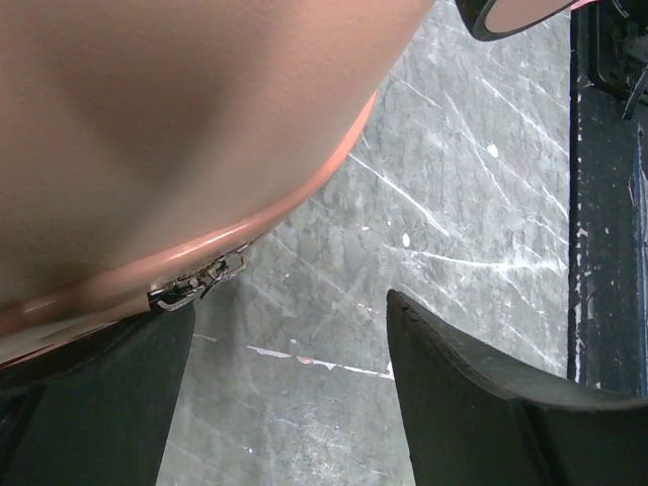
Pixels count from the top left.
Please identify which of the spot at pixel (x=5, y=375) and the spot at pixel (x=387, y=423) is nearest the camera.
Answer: The spot at pixel (x=5, y=375)
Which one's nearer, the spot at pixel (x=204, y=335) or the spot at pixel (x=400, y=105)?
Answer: The spot at pixel (x=204, y=335)
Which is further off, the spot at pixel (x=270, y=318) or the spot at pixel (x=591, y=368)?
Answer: The spot at pixel (x=591, y=368)
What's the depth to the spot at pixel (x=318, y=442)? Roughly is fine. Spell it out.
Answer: Twenty-three centimetres
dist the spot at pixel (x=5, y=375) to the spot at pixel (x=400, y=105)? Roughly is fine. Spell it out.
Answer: Twenty-eight centimetres
